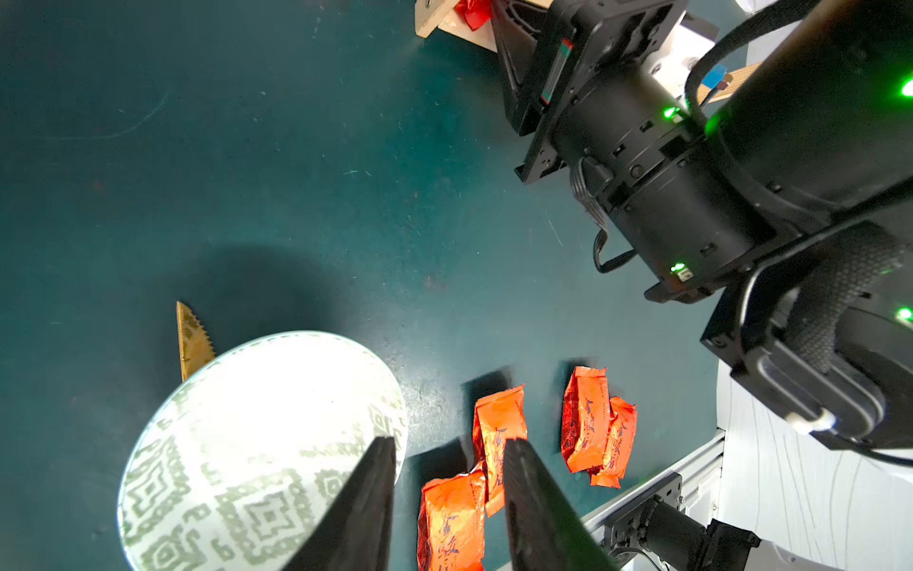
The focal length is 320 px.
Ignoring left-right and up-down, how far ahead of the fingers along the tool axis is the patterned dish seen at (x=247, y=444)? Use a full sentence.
Counting only the direction the gripper points, the patterned dish seen at (x=247, y=444) is ahead of the jaw tips by 55 millimetres.
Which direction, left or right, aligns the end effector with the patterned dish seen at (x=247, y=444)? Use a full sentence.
With respect to the fingers, the patterned dish seen at (x=247, y=444) is located on the left.
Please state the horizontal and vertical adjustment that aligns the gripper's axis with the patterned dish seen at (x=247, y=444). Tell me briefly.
The gripper should go 112 millimetres left and 68 millimetres down.
